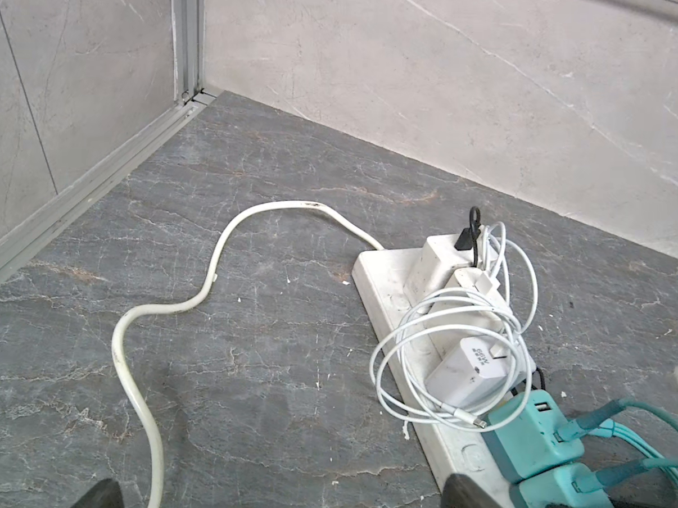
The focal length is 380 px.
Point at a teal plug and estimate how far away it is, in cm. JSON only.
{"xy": [525, 445], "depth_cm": 23.5}
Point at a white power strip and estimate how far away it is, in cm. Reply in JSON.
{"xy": [454, 450], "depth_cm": 26.0}
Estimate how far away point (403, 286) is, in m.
0.344
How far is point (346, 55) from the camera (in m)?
0.524
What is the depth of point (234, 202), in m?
0.426
